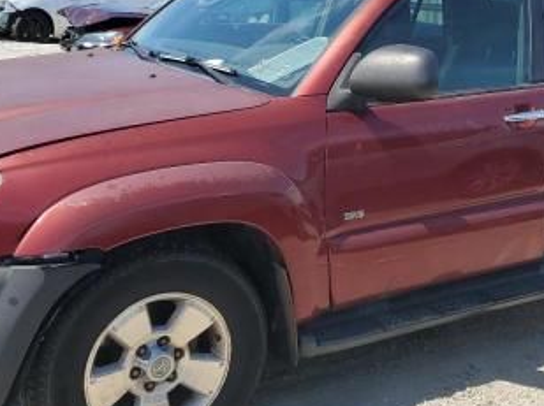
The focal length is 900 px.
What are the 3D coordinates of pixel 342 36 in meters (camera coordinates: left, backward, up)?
(-0.27, -3.44, 0.64)

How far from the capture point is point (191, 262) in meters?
3.03

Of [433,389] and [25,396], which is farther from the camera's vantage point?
[433,389]

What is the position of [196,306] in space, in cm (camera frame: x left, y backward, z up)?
(25, -309, -35)

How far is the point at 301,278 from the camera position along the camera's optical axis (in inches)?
130

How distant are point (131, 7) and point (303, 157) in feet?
43.3

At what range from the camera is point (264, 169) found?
312 cm

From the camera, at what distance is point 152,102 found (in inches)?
125

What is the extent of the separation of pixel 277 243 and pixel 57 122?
2.79 feet

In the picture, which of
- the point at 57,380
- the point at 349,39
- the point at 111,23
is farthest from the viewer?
the point at 111,23

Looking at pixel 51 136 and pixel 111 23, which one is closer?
pixel 51 136

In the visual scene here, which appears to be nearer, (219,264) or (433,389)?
(219,264)

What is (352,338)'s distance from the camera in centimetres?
346

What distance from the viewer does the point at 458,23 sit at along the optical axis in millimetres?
3744

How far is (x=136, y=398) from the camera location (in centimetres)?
309

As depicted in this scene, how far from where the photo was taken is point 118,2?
16253mm

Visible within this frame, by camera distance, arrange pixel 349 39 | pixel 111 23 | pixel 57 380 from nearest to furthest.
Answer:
pixel 57 380 < pixel 349 39 < pixel 111 23

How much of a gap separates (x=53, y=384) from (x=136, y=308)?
0.34m

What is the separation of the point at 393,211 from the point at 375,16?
76cm

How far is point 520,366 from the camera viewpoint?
417 cm

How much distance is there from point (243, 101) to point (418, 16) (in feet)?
2.85

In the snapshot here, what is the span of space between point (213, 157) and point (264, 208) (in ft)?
0.82

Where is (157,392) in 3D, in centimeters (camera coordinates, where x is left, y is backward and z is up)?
(39, -311, -64)
